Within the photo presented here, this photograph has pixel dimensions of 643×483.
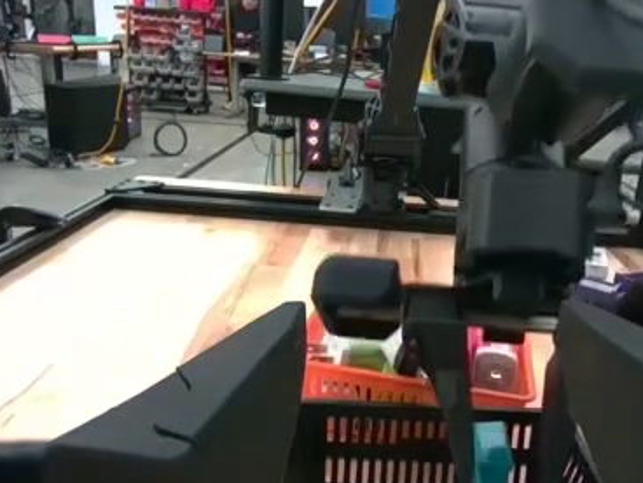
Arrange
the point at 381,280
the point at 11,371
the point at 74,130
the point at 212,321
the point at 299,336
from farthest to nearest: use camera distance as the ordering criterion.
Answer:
the point at 74,130
the point at 212,321
the point at 11,371
the point at 381,280
the point at 299,336

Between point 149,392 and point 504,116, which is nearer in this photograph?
point 149,392

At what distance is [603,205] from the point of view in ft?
0.723

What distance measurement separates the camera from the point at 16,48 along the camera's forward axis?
12.671ft

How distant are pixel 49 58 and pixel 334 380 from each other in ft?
14.416

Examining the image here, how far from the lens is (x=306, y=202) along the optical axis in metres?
0.806

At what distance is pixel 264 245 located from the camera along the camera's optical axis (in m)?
0.682

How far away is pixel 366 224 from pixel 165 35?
158.69 inches

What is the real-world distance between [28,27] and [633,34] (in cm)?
482.9

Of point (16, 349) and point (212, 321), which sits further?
point (212, 321)

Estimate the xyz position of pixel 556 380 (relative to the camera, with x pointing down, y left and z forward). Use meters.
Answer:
(0.064, -0.109, 0.253)

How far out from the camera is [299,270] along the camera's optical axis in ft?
2.031

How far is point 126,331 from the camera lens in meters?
0.488

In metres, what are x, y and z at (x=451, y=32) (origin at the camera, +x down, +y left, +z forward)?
(-0.122, -0.076, 0.320)

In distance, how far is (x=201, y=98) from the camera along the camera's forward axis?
445.8cm

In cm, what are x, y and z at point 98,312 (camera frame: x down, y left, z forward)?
(6.1, 19.2, 51.9)

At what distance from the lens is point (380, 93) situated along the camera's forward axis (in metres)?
0.664

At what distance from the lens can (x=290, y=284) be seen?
0.585m

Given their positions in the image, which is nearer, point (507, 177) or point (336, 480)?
point (507, 177)

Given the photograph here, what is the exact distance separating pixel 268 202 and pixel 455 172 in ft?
1.396

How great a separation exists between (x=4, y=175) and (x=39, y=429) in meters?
3.939

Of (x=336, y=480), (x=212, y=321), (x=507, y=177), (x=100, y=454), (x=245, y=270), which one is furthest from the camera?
(x=245, y=270)

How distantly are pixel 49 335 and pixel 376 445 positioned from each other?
0.304 meters
